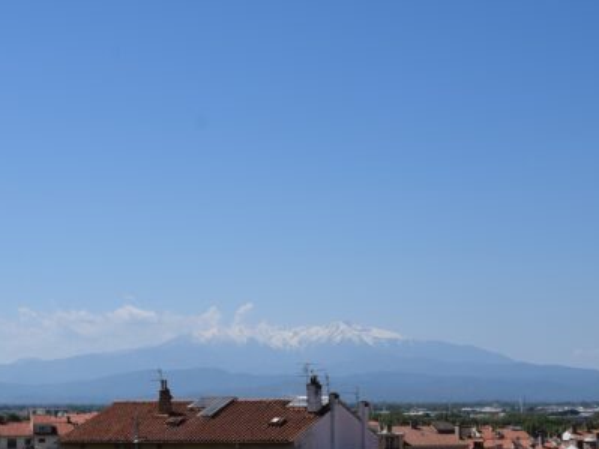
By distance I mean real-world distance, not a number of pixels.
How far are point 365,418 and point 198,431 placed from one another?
9.69m

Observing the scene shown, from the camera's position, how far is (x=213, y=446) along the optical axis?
54.0m

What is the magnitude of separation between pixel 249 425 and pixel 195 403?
26.1 ft

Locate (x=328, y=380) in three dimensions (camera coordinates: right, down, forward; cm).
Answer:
(145, 796, 5749)

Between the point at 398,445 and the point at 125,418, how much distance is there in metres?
19.9

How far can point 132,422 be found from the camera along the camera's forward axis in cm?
5840

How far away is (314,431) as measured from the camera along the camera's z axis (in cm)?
5386

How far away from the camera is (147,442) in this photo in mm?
55507

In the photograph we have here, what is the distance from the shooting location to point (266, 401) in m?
57.6

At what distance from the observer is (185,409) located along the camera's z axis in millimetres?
60726

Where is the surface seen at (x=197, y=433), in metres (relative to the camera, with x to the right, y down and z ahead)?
(-4.98, 10.20, 55.02)

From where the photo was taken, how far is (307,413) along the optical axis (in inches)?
2176

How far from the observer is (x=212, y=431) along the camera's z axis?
181 feet

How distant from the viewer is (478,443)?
58442 mm

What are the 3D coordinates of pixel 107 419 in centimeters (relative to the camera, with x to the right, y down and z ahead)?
(-1025, 1043, 6013)
